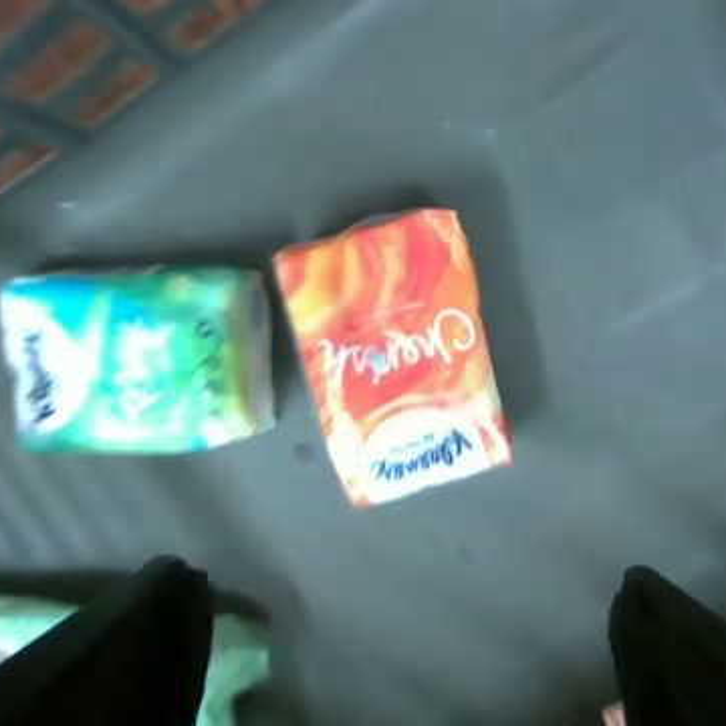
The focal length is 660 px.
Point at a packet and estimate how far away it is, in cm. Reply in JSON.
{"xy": [134, 345], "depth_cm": 18.6}
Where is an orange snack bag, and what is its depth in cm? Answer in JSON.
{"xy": [382, 281], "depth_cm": 17.8}
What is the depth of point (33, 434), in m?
0.197
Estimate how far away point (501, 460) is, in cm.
18.7
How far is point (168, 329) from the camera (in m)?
0.184
